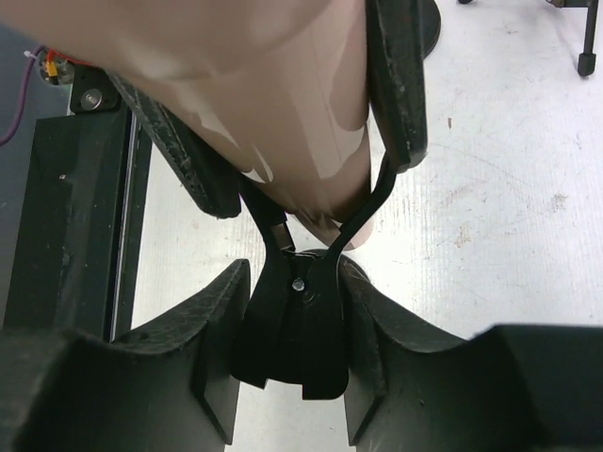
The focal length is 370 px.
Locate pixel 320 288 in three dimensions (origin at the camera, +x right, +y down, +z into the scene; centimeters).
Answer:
(0.6, 1.9, 11.1)

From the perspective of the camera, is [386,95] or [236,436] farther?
[236,436]

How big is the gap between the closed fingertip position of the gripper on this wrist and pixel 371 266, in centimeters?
23.6

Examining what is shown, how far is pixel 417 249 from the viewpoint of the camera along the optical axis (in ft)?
1.21

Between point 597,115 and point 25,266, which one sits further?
point 25,266

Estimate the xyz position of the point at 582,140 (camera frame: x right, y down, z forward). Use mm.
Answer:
(279, -83, 362)

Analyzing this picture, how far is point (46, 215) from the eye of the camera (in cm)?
45.4

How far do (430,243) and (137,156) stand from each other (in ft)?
1.17

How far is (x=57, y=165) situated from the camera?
467mm

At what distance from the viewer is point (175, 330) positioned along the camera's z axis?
79 millimetres

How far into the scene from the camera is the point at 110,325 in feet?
1.35

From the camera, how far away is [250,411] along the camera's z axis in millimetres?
362

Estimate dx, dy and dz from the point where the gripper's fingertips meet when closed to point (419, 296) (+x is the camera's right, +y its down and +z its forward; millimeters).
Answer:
(119, 50, 209)

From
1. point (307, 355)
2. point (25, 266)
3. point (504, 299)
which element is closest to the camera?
point (307, 355)

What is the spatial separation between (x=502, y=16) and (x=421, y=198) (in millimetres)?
228

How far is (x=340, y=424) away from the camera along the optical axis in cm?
34.5

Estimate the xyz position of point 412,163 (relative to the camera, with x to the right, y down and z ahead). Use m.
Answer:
(0.022, -0.012, 0.071)

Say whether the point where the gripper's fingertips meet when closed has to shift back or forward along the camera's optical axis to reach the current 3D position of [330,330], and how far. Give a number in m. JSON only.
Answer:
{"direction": "back", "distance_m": 0.042}

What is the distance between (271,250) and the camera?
113 mm

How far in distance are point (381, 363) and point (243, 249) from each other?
0.34 m

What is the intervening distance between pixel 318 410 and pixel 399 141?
34.3cm

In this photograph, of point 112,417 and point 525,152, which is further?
point 525,152

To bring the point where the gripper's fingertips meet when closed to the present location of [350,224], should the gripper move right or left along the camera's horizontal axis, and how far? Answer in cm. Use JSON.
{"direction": "right", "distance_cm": 1.8}

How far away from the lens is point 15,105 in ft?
1.66

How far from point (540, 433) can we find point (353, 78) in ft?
0.17

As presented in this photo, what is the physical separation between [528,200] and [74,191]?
510 mm

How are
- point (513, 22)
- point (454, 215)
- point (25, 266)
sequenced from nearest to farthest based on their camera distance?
point (454, 215) → point (513, 22) → point (25, 266)
